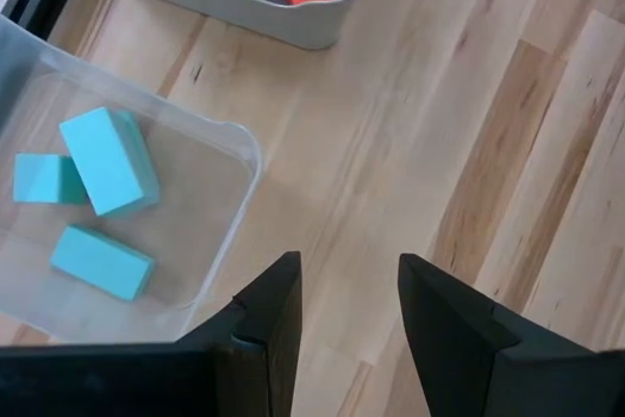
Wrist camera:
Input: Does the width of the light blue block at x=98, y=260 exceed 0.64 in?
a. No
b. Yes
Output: b
